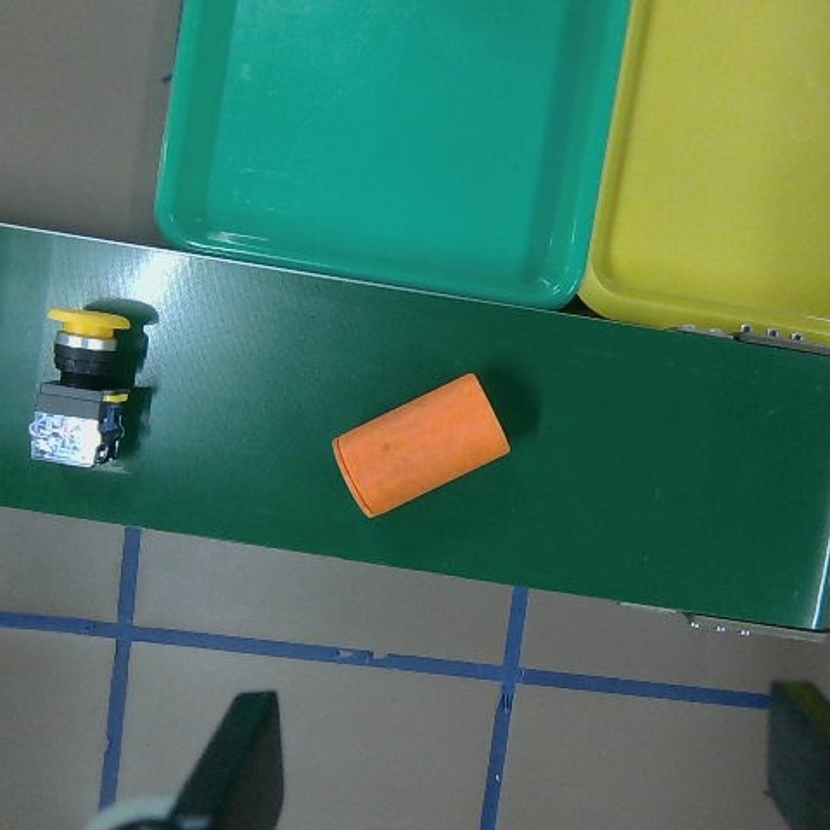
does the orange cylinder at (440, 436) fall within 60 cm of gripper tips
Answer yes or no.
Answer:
yes
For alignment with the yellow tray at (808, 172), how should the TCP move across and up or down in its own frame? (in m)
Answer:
right 0.200 m, then up 0.169 m
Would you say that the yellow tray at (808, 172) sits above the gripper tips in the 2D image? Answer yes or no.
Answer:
yes
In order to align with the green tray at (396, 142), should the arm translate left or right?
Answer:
left
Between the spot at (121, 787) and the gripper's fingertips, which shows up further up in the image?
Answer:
the gripper's fingertips
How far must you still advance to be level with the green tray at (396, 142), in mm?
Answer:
346 mm
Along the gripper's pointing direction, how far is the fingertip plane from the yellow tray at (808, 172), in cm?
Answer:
35.3 cm
